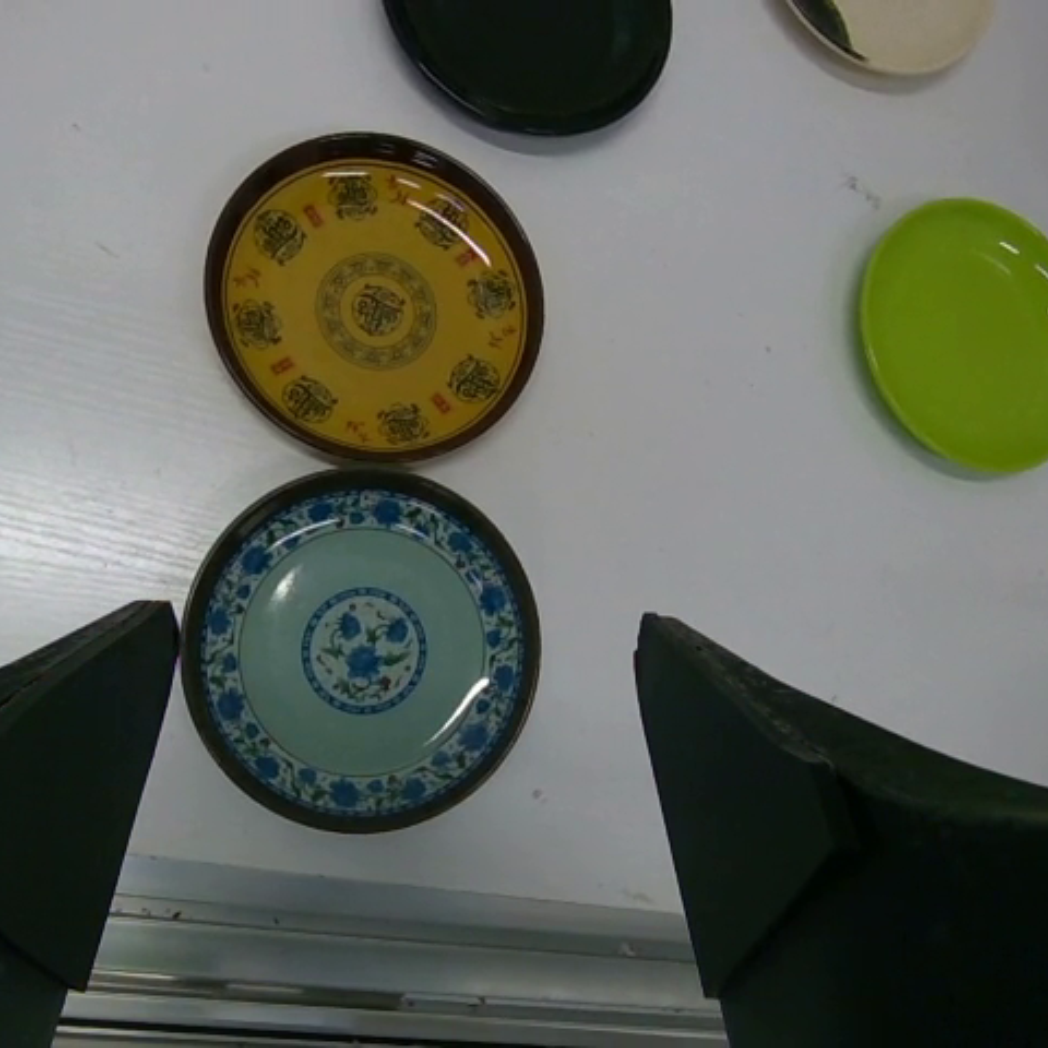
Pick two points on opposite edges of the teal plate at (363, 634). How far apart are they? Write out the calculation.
Actual size ~ 15.0 cm
Edge pixels: (360, 470), (360, 832)
Size in the image = 832 - 470 = 362 px
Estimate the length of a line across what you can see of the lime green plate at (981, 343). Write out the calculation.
Actual size ~ 15.2 cm
Edge pixels: (916, 210), (1042, 462)
Size in the image = sqrt((1042 - 916)**2 + (462 - 210)**2) = 282 px
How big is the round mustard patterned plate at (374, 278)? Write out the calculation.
Actual size ~ 15.1 cm
Edge pixels: (206, 296), (542, 296)
Size in the image = 542 - 206 = 336 px
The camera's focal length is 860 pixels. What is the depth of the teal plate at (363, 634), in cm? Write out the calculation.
Depth = focal length * actual size / size in the image = 860 * 15.0 / 362 = 35.6 cm
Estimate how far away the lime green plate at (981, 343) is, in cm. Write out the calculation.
Depth = focal length * actual size / size in the image = 860 * 15.2 / 282 = 46.4 cm
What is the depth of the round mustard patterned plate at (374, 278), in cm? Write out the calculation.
Depth = focal length * actual size / size in the image = 860 * 15.1 / 336 = 38.6 cm
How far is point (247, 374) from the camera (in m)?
0.360
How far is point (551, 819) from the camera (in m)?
0.382
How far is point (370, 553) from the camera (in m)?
0.372
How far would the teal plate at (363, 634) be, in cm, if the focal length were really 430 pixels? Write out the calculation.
Depth = focal length * actual size / size in the image = 430 * 15.0 / 362 = 17.8 cm
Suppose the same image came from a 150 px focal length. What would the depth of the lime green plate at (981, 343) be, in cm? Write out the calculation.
Depth = focal length * actual size / size in the image = 150 * 15.2 / 282 = 8.1 cm
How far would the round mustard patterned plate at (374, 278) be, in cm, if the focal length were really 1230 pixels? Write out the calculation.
Depth = focal length * actual size / size in the image = 1230 * 15.1 / 336 = 55.3 cm
